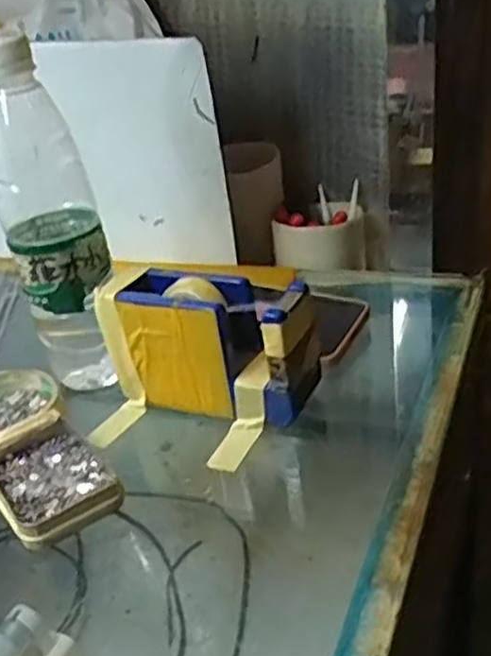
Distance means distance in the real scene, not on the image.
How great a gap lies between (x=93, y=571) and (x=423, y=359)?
0.342 metres

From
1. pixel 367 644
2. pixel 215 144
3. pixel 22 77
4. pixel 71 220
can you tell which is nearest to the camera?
pixel 367 644

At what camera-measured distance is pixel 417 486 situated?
389 millimetres

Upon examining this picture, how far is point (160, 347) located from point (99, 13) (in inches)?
15.20

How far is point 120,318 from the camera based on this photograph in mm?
467

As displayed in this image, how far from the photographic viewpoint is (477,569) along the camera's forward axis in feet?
3.161

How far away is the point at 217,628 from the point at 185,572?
0.066 meters

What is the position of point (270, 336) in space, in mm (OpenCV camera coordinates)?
(15, 6, 416)

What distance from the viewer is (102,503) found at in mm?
392

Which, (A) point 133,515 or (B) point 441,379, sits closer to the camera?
(B) point 441,379

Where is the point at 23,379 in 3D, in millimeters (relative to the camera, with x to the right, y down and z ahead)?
(-160, 38, 524)

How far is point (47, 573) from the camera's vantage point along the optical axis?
23.31 inches

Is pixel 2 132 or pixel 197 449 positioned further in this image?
pixel 197 449

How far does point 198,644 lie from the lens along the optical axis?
1.689ft

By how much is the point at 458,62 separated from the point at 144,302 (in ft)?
1.114

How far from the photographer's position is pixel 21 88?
449 millimetres

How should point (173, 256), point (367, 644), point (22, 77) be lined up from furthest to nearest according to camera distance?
1. point (173, 256)
2. point (22, 77)
3. point (367, 644)

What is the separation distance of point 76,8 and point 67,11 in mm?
17

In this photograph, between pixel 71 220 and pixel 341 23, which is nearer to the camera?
pixel 71 220

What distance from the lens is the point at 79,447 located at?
1.486ft

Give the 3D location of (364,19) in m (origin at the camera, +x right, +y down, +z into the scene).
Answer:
(0.096, -0.247, 0.608)

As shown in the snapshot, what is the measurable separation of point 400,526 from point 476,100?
0.419 metres

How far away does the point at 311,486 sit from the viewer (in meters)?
0.642
